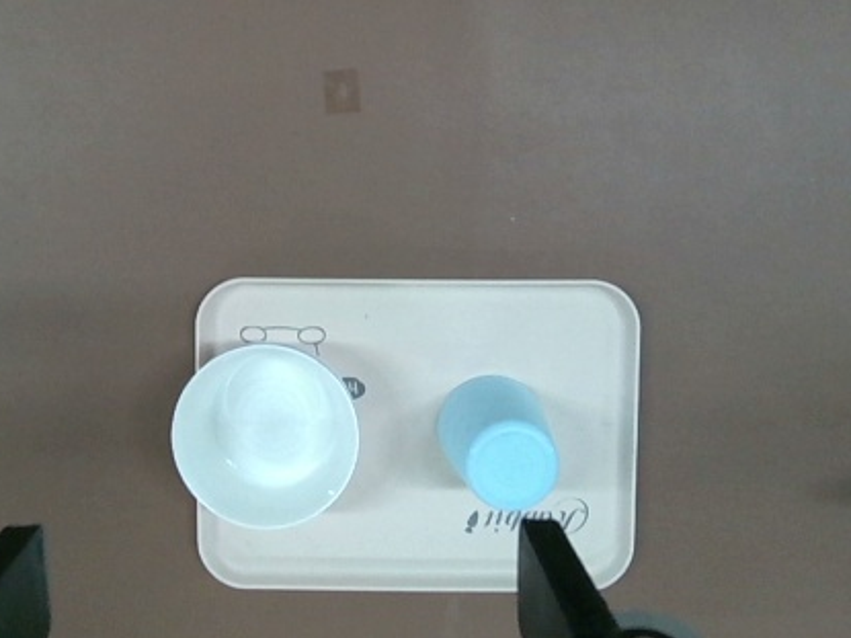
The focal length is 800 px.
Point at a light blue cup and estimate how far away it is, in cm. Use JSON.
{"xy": [491, 427], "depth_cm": 46.7}
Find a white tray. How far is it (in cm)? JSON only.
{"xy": [404, 530], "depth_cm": 56.0}
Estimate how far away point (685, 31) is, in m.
0.541
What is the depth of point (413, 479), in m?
0.559
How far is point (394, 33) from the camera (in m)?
0.545
